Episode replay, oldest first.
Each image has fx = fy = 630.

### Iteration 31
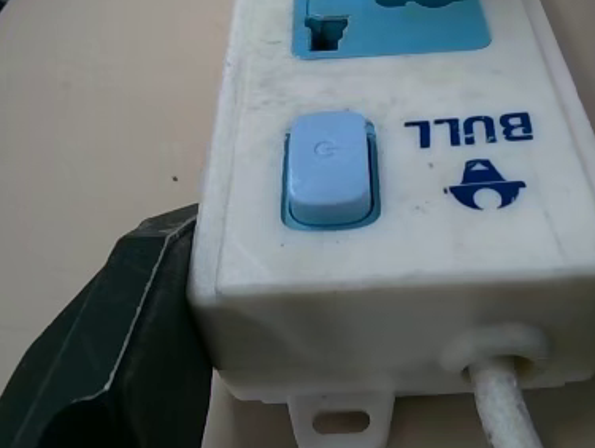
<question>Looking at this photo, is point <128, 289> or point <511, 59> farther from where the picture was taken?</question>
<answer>Point <511, 59></answer>

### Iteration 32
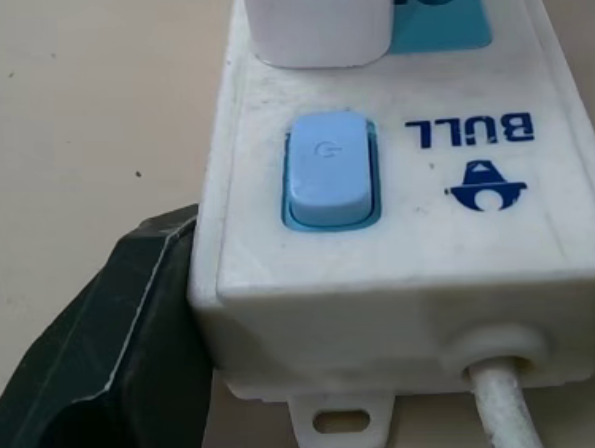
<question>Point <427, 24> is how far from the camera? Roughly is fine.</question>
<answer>101 mm</answer>
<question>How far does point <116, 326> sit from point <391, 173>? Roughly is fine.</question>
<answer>39 mm</answer>
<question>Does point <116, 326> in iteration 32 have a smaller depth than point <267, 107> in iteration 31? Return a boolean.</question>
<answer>True</answer>
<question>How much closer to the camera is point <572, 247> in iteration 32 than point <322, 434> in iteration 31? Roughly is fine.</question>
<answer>21 mm</answer>
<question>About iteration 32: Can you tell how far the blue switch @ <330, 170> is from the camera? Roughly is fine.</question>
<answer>81 mm</answer>
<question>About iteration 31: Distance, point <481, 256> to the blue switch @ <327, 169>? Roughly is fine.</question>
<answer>22 mm</answer>
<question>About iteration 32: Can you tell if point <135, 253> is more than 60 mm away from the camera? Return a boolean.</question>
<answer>True</answer>
